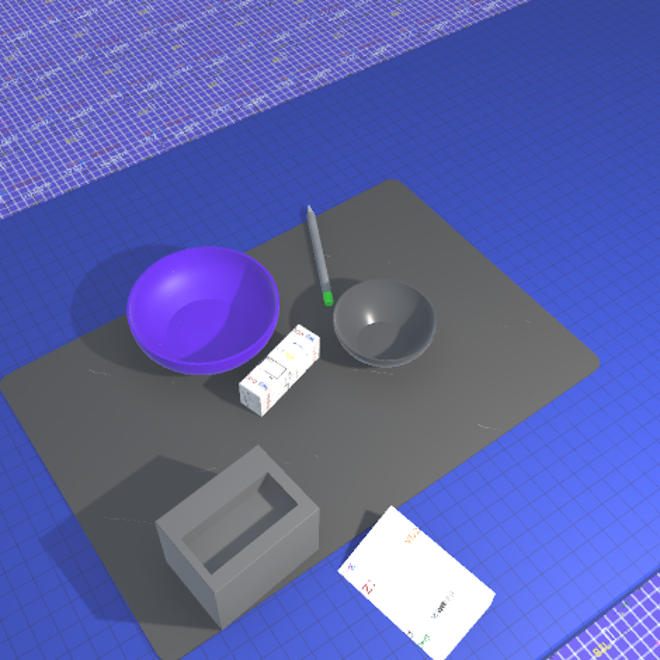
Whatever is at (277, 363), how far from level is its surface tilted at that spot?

0 deg

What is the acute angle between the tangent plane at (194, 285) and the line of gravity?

54 deg

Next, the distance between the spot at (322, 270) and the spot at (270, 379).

16.1 centimetres

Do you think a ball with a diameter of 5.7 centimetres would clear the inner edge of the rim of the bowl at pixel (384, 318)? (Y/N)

Y

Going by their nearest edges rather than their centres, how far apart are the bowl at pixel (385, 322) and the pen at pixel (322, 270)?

3.0 centimetres

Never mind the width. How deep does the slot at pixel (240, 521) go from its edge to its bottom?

1.7 centimetres

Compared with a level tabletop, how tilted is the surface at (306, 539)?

90 deg

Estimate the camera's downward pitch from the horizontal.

53 deg

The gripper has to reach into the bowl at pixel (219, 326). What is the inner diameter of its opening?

13.9 centimetres

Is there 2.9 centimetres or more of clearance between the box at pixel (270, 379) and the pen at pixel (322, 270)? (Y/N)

Y

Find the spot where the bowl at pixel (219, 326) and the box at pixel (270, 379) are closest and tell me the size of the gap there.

0.9 centimetres

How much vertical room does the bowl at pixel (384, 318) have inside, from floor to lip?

3.7 centimetres

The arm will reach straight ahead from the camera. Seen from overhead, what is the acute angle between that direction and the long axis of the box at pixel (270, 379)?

36 deg

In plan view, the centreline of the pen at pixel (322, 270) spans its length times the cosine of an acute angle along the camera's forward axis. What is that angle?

11 deg

